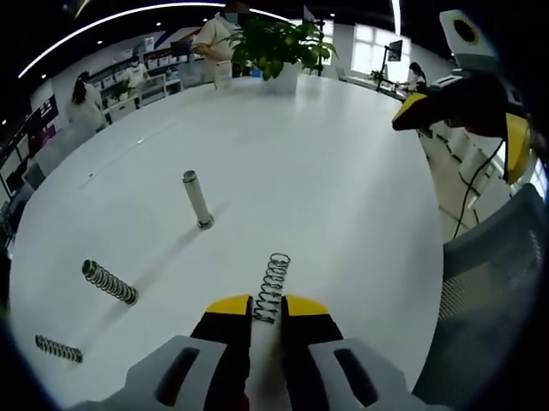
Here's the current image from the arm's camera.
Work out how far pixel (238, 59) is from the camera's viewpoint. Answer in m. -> About 0.52 metres
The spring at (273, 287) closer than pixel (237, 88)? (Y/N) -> Y
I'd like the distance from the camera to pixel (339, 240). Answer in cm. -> About 16 centimetres
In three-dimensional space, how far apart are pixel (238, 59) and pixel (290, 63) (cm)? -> About 22 centimetres
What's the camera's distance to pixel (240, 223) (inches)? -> About 7 inches
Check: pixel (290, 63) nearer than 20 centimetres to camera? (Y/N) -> N
